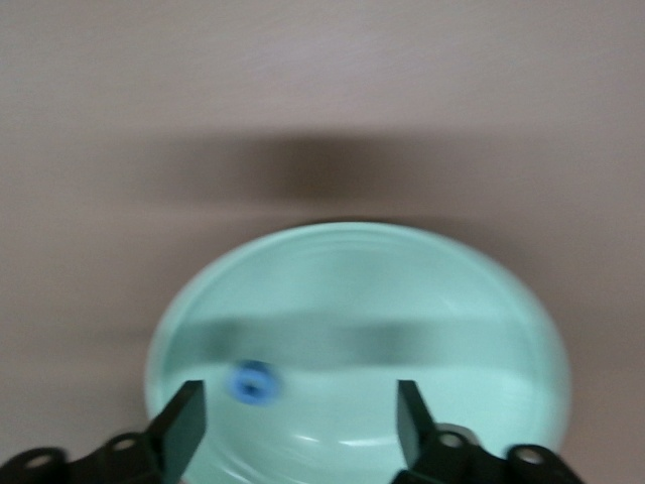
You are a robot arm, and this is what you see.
Across and up/down, how far is the green plate at (309, 318) from where the TCP is pointing (centimeters)? No need to be exact.
right by 0cm; up by 2cm
how far ahead along the gripper direction is the green plate at (309, 318)
Measure in centimeters. No need to be exact.
about 4cm
